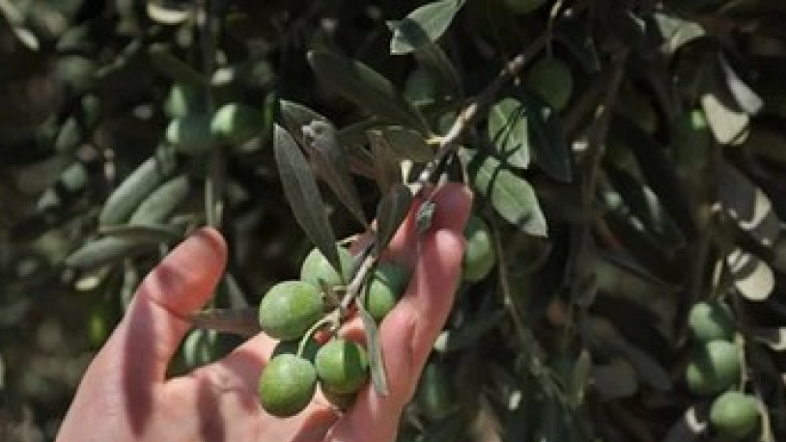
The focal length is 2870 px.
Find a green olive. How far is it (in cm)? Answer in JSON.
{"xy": [291, 309], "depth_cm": 86.1}
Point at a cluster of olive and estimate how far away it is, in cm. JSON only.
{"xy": [734, 425], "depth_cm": 100.1}
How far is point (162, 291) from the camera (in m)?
1.00
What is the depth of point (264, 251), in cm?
117.7
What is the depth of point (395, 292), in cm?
88.2
